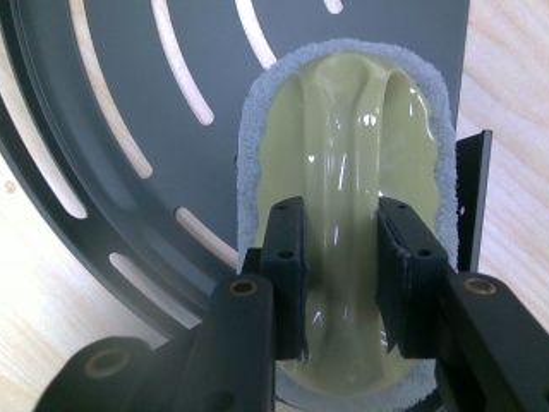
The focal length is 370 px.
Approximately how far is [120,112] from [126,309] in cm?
10.0

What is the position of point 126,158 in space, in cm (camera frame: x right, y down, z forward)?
(-7.3, -2.4, 19.2)

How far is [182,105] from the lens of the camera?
0.187 m

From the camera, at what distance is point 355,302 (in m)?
0.094

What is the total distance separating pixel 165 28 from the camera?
186 millimetres

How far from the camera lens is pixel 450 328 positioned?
0.068m

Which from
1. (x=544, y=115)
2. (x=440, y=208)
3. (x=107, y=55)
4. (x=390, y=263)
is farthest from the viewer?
(x=107, y=55)

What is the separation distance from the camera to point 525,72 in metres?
0.165

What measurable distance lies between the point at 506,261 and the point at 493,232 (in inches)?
0.63

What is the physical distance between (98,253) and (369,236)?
12.4cm

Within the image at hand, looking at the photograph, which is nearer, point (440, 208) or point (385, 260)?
point (385, 260)

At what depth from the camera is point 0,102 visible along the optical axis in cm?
16.6

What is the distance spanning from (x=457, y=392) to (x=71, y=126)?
20.0cm

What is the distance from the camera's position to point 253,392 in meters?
0.049

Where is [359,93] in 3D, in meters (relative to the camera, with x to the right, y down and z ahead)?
(0.022, -0.029, 0.096)

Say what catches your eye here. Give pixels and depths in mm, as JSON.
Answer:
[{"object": "slotted corner tray", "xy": [114, 110], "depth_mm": 192}, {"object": "scrubbing sponge", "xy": [345, 146], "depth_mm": 94}]

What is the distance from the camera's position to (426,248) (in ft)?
0.250

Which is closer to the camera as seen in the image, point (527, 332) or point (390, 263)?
point (527, 332)
